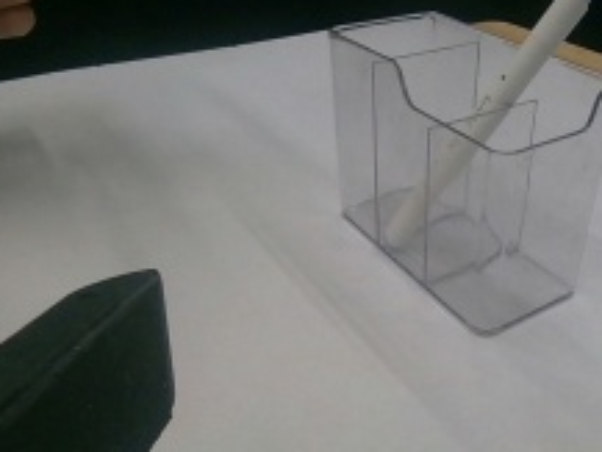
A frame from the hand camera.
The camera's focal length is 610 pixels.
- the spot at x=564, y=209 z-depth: 22.9 cm
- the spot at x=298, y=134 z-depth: 44.4 cm
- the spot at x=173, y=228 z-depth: 34.2 cm
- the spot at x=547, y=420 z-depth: 21.0 cm
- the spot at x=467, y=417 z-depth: 21.5 cm
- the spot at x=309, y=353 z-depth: 25.1 cm
